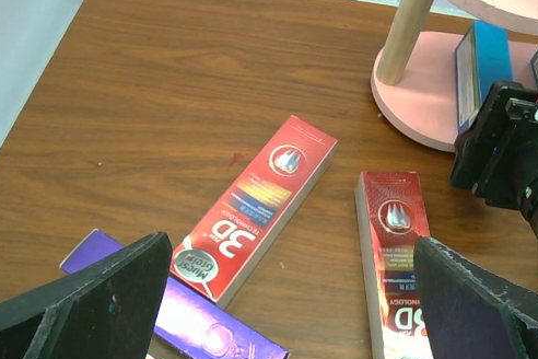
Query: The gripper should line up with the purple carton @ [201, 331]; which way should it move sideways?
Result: left
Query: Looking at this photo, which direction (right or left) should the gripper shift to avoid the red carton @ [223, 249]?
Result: right
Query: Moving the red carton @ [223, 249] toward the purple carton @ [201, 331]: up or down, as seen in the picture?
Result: down
